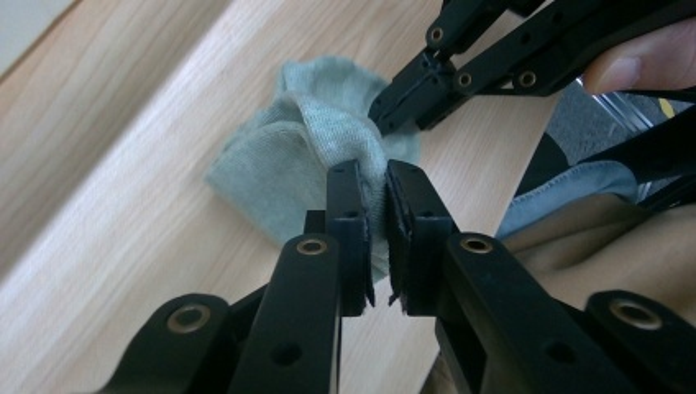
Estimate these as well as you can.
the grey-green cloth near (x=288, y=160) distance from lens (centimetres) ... 12
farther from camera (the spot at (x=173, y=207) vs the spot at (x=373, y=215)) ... spot at (x=173, y=207)
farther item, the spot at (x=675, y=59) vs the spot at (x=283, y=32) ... spot at (x=283, y=32)
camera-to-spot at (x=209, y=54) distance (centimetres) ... 16
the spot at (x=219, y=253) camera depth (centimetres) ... 15
